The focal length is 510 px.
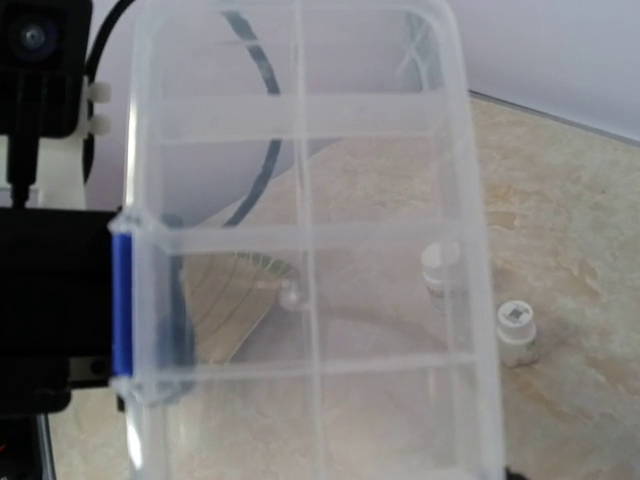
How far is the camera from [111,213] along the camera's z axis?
16.3 centimetres

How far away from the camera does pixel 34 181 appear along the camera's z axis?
164 mm

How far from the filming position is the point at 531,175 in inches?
21.57

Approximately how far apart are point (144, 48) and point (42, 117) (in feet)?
0.24

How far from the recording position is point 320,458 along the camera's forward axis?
0.08m

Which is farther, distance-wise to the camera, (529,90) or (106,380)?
(529,90)

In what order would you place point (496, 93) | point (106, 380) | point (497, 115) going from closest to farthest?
point (106, 380), point (497, 115), point (496, 93)

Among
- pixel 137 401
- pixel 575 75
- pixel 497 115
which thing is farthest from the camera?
pixel 497 115

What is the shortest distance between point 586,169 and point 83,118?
1.721ft

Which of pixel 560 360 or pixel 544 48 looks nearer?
pixel 560 360

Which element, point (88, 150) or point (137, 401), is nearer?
point (137, 401)

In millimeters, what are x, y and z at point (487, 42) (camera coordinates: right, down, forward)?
(252, -289, 696)

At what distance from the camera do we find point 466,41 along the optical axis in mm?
735

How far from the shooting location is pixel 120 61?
61.5 centimetres

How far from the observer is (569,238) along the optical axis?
1.496 ft

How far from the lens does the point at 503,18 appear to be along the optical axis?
64.2 cm

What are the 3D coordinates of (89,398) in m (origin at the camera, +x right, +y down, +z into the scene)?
(-0.240, 0.168, 0.502)

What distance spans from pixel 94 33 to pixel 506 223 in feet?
1.75

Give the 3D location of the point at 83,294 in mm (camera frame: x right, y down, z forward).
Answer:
(-79, 19, 165)

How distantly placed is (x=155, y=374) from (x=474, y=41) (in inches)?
29.97

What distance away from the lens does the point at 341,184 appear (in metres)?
0.65

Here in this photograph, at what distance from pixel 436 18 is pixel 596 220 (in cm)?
44.2
